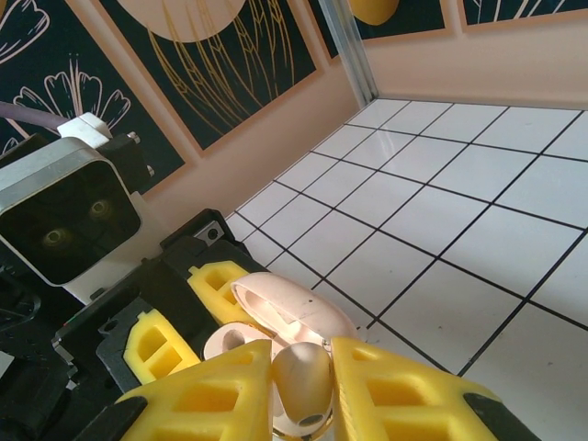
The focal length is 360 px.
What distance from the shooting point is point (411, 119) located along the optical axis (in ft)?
2.180

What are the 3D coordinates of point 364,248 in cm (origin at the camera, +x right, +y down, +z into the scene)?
(9.2, 3.2, 47.6)

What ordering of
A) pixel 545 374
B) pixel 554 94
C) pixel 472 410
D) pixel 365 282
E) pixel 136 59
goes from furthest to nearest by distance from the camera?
pixel 136 59 → pixel 554 94 → pixel 365 282 → pixel 545 374 → pixel 472 410

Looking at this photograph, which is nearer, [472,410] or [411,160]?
[472,410]

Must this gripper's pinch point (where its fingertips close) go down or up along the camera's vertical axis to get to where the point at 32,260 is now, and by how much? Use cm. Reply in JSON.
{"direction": "up", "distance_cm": 2.2}

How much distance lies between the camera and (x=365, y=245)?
0.478m

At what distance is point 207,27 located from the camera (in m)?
0.659

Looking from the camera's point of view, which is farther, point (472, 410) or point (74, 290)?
point (74, 290)

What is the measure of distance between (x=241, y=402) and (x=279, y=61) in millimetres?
777

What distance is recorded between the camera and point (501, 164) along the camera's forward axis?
1.553 ft

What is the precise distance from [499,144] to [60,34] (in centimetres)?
67.7

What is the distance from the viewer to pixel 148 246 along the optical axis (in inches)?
7.06

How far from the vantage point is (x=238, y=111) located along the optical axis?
0.735 m

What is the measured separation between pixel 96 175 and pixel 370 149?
57.7 centimetres

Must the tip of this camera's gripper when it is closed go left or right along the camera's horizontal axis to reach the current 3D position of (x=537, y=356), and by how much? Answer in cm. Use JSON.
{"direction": "right", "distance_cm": 19.7}

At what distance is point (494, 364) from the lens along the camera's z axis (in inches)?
11.93

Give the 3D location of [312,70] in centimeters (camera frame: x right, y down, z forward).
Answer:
(4.2, -33.6, 79.0)

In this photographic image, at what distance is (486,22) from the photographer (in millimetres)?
551

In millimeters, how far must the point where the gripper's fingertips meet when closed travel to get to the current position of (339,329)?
16

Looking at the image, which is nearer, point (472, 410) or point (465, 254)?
point (472, 410)

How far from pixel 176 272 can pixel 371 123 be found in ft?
2.118

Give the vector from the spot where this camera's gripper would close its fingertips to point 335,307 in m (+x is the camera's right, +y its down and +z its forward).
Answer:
(0.011, -0.009, 0.018)

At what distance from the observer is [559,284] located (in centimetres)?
32.7

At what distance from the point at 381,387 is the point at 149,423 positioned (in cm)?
4.2

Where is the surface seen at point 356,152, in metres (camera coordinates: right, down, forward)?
(0.115, -0.134, 0.672)

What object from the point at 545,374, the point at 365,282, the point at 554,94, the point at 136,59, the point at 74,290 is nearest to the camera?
the point at 74,290

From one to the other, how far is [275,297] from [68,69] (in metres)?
0.642
